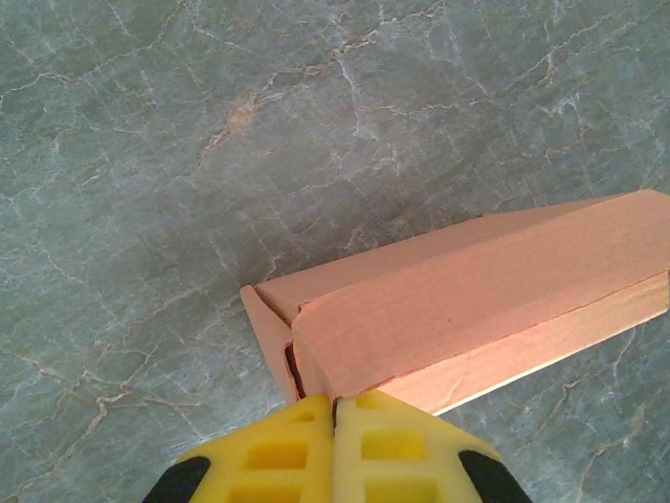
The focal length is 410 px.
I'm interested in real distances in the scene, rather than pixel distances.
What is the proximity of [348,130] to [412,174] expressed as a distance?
45 millimetres

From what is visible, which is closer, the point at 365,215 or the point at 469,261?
the point at 469,261

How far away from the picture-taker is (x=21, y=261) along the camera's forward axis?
18.0 centimetres

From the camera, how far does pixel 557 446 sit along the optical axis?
0.291m

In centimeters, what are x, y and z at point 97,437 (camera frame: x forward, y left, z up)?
(19.7, 11.2, -8.9)

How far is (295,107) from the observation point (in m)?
0.210

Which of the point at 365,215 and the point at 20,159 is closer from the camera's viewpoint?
the point at 20,159

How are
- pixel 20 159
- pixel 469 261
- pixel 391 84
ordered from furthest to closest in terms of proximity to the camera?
pixel 391 84
pixel 20 159
pixel 469 261

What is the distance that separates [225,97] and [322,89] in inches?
1.97

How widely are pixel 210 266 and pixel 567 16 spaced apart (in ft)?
0.871

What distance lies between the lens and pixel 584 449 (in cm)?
29.9

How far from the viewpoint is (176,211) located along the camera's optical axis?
0.648ft

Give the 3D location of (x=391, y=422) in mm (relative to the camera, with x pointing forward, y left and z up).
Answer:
(67, -10, -28)

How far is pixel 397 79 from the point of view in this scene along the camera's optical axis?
226mm

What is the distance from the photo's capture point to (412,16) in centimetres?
22.5

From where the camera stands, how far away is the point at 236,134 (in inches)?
7.97

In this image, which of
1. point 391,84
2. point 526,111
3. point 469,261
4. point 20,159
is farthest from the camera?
point 526,111

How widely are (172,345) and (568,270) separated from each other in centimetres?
17.5

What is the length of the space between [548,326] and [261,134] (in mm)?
157

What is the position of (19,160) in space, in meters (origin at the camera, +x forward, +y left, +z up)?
(0.176, 0.134, 0.039)

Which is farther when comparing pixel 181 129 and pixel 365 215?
pixel 365 215

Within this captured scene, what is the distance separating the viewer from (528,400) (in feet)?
0.913

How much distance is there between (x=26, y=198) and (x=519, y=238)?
0.197 m
